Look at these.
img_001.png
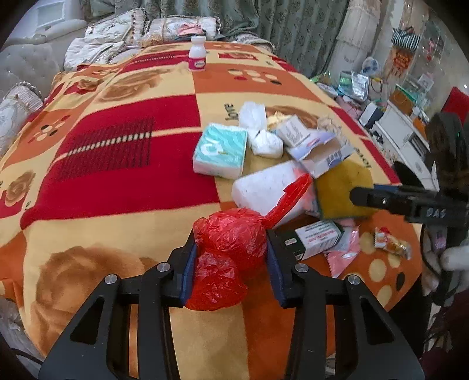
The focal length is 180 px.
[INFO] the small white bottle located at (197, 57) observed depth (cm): 41.7
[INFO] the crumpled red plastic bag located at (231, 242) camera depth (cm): 10.3
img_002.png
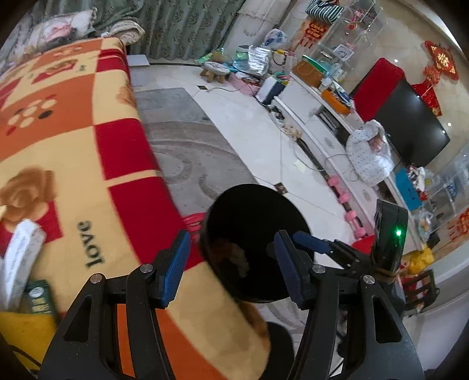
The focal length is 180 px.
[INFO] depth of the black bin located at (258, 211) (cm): 37.4
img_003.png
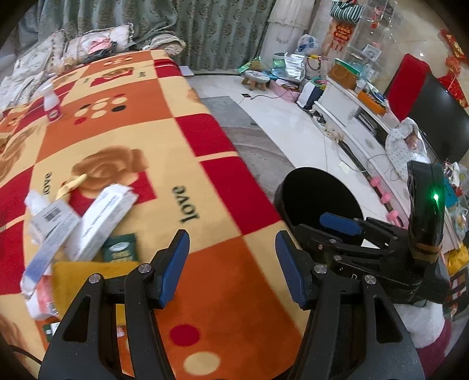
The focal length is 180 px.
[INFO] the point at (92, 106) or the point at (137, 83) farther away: point at (137, 83)
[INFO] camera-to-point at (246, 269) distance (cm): 21.7
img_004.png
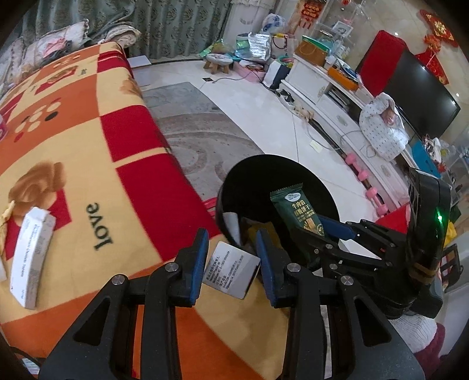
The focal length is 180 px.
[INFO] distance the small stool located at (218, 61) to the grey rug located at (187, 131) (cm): 105.6
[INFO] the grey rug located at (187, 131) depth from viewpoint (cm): 112.4
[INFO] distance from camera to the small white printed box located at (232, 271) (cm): 10.5
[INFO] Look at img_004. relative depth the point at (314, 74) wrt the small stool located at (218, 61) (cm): -27.0
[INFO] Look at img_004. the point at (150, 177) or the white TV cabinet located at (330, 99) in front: point at (150, 177)
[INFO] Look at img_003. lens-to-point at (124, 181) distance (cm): 25.1
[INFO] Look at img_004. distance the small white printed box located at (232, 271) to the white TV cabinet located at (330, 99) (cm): 171.4
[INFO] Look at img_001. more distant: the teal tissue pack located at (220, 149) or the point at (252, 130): point at (252, 130)
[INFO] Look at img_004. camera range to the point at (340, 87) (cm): 111.2
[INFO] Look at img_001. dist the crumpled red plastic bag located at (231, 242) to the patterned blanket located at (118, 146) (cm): 24.5
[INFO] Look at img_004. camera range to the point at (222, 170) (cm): 101.1
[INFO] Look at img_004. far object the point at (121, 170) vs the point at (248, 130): point at (248, 130)
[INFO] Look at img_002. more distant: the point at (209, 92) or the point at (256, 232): point at (209, 92)
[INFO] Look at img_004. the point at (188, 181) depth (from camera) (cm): 24.6
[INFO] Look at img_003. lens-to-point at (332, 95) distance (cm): 142.9
